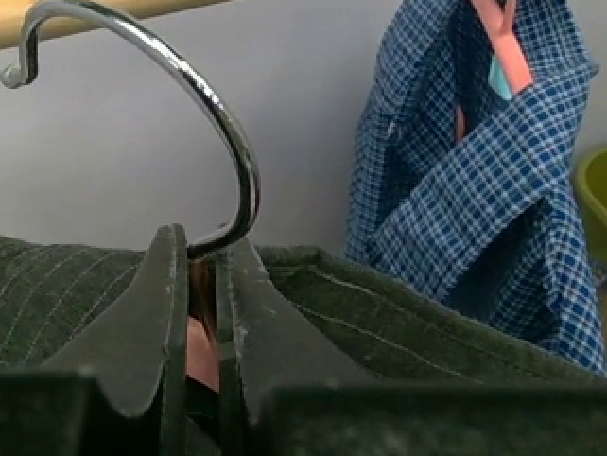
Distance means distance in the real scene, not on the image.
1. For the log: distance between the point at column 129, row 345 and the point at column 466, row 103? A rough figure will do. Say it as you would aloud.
three hundred forty-two millimetres
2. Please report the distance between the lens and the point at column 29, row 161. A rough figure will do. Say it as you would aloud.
five hundred ninety-nine millimetres
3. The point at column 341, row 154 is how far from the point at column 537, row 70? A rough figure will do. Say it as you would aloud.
three hundred seventy-nine millimetres
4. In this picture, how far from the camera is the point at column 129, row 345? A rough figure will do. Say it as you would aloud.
eighty-seven millimetres
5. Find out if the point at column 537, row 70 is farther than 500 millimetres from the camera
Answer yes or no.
no
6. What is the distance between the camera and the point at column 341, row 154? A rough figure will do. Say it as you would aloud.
seven hundred twenty-three millimetres
